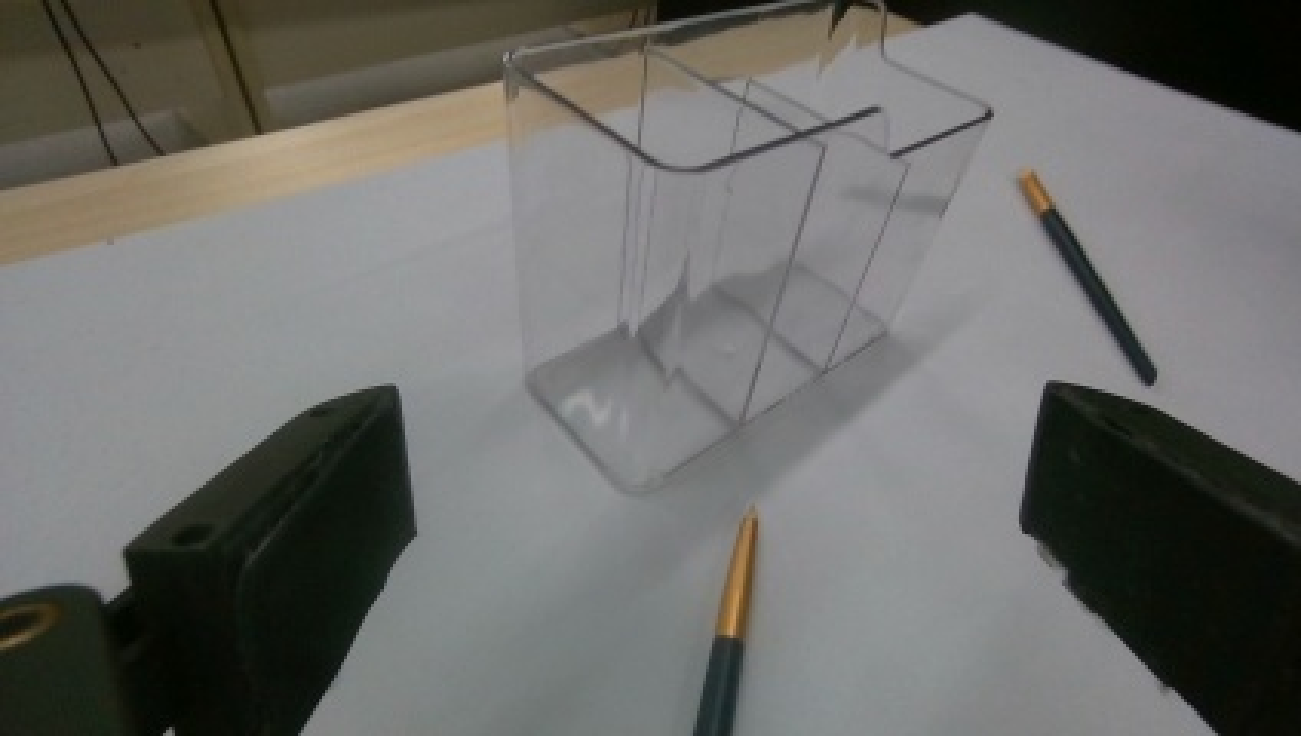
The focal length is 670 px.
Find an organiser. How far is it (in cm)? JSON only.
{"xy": [716, 292], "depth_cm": 14.6}
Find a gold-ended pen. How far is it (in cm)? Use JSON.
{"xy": [719, 691], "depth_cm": 14.7}
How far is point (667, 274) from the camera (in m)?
0.133
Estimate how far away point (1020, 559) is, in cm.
18.6
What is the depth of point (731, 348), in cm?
16.8
